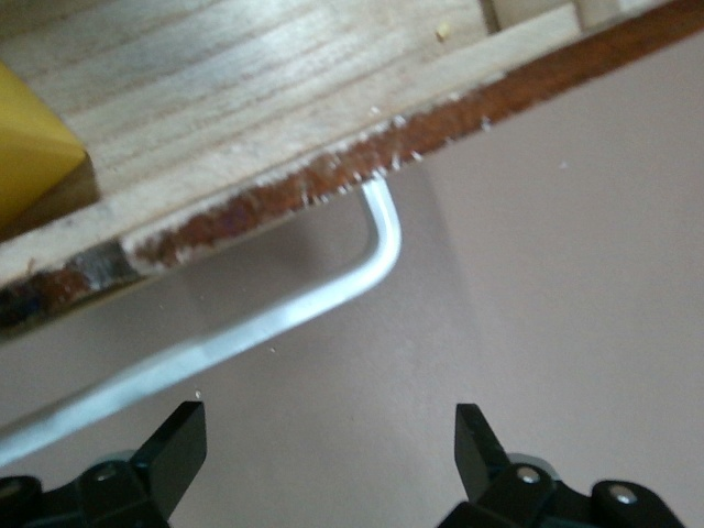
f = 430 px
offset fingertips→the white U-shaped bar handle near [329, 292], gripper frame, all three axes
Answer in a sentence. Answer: The white U-shaped bar handle near [329, 292] is 0 cm right, 6 cm up and 2 cm back.
